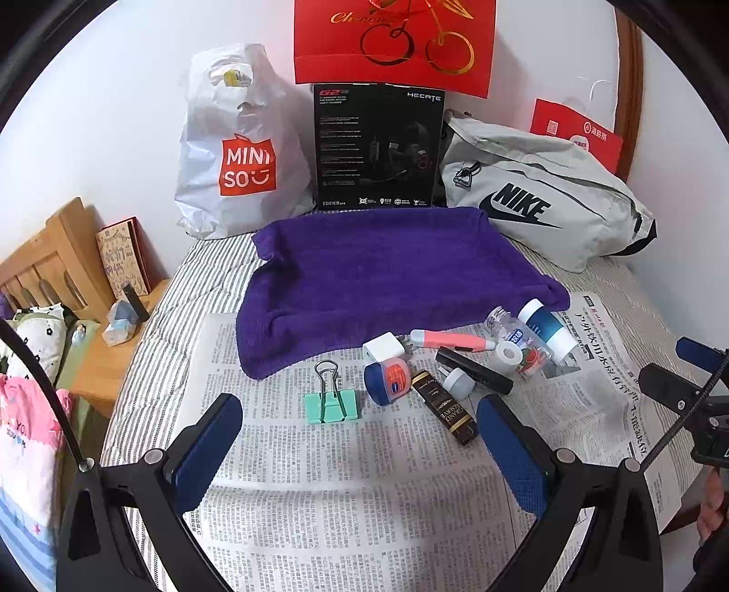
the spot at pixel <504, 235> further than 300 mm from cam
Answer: yes
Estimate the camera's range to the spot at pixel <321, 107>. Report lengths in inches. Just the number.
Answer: 13.4
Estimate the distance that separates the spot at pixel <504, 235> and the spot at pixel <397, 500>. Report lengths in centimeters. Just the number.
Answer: 45.1
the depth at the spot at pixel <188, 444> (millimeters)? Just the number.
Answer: 68
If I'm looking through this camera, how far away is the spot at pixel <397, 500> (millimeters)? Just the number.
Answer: 165
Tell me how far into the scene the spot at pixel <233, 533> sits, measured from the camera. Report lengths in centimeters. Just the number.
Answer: 14.1
